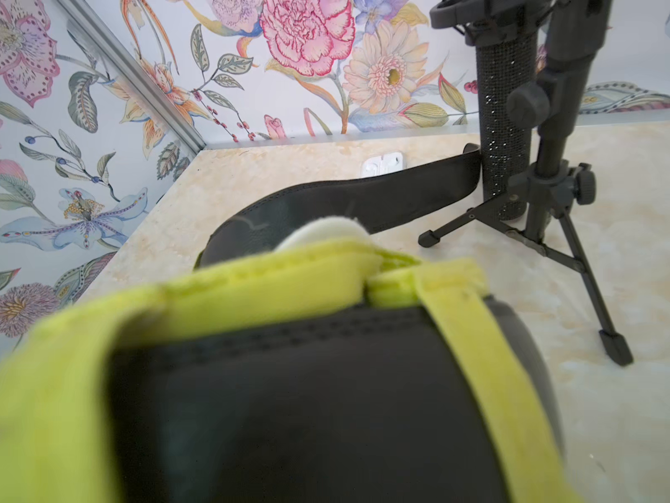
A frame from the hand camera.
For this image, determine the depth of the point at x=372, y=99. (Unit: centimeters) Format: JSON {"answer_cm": 42.3}
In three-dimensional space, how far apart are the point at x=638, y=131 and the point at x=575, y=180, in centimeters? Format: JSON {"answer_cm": 18.1}
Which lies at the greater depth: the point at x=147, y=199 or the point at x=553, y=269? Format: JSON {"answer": "point at x=147, y=199"}
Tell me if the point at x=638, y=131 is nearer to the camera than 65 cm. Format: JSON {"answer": true}
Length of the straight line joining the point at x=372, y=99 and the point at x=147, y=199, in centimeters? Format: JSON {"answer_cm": 57.8}
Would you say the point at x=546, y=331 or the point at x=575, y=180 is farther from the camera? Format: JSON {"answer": "point at x=546, y=331"}
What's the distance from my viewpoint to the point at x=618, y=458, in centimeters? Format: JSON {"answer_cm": 17.0}
